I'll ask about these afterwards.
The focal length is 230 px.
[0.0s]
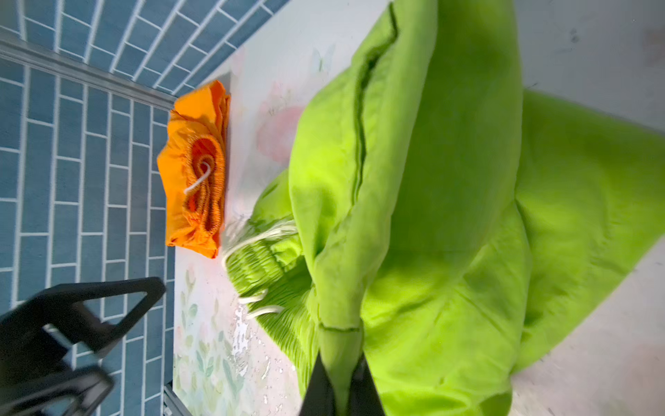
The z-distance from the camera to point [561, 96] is 15.6 centimetres.
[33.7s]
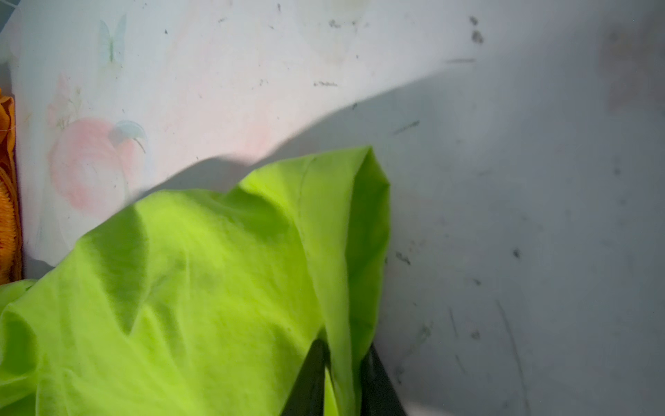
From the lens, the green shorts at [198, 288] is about 11.8 centimetres away.
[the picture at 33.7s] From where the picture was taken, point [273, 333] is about 10.8 centimetres away.
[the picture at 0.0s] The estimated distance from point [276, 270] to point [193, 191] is 28.5 centimetres.
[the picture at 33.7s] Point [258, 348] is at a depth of 11.0 centimetres.
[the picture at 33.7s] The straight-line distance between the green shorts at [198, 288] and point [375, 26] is 13.5 centimetres.
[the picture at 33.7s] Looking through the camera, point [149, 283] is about 13.7 centimetres away.
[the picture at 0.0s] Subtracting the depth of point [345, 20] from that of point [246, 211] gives 12.2 centimetres.
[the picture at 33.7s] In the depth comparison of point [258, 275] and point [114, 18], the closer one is point [258, 275].
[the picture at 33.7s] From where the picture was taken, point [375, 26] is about 8.9 centimetres away.
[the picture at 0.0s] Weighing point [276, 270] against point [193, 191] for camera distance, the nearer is point [276, 270].
